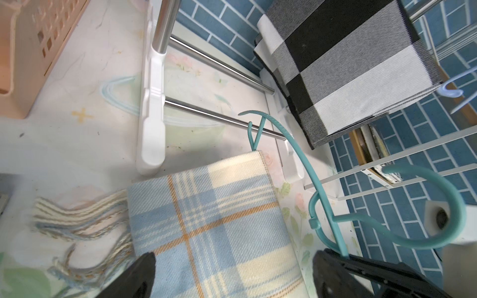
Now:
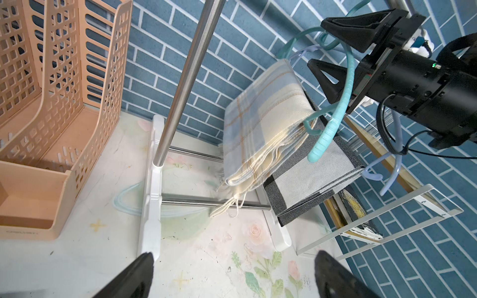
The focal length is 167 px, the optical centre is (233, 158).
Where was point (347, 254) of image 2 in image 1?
[348, 196]
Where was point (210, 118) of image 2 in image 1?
[226, 11]
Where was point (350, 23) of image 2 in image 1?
moved
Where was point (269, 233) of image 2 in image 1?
[280, 164]
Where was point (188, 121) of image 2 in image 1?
[196, 12]
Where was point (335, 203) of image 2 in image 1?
[363, 139]
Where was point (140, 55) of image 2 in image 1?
out of view
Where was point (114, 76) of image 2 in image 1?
out of view
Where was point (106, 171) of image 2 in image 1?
[88, 50]
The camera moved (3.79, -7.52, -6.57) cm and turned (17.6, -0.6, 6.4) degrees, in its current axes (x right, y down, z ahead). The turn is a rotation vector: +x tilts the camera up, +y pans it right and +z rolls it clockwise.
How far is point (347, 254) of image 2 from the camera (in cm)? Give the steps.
Same point in image 1: (348, 196)
Lens distortion: small, but non-square pixels can throw off triangulation
Estimated depth ≈ 59.6 cm
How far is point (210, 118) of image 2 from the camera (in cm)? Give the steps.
Same point in image 1: (226, 11)
Lens distortion: small, but non-square pixels can throw off triangulation
Estimated depth ≈ 59.7 cm
